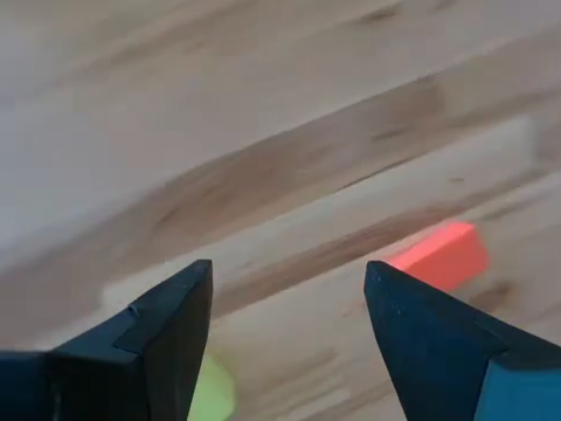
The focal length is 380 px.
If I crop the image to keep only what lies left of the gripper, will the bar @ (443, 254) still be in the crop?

No

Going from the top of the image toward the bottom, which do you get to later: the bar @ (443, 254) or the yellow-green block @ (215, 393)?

The yellow-green block

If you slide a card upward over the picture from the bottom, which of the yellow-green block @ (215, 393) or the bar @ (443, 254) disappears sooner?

The yellow-green block

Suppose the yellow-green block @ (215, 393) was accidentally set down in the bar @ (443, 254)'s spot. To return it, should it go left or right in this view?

Left

